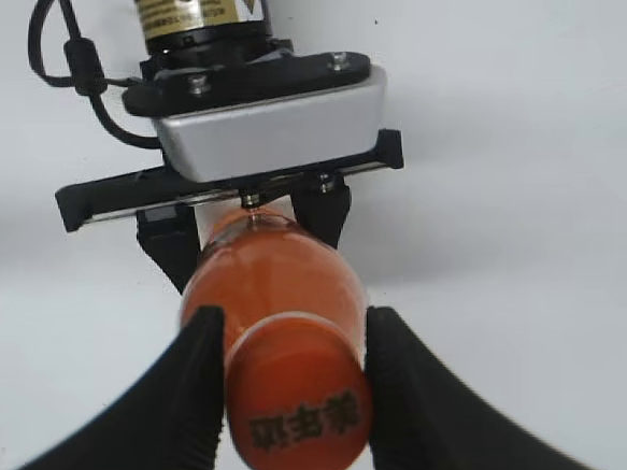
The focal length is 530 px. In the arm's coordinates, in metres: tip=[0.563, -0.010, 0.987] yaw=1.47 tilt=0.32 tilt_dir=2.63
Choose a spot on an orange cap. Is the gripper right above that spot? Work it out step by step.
Orange cap: pixel (299, 414)
Where the gripper would land: (297, 350)
Gap right in the picture ~ -0.002 m
Gap up in the picture ~ -0.006 m
Picture right, in the arm's axes = (cos(yaw), sin(yaw)) = (cos(1.47), sin(1.47)) = (0.101, 0.995)
Picture up, in the arm's axes = (-sin(yaw), cos(yaw)) = (-0.995, 0.101)
Move = gap right * picture right + gap up * picture up = -0.002 * (0.101, 0.995) + (-0.006) * (-0.995, 0.101) = (0.006, -0.003) m
New position = tip + move = (0.563, -0.010) + (0.006, -0.003) = (0.569, -0.013) m
Distance to move = sqrt(0.006**2 + (-0.003)**2) = 0.007 m
Lined up (within 0.02 m)? 0.007 < 0.02, so yes
